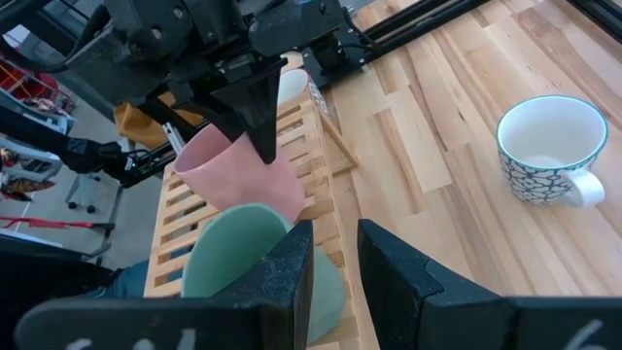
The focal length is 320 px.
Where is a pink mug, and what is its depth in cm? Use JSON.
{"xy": [221, 168], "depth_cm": 23.6}
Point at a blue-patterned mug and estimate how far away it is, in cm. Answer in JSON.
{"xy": [551, 130], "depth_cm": 32.5}
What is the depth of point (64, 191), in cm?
255.4
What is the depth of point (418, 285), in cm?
6.3
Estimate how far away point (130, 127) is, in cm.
119.2
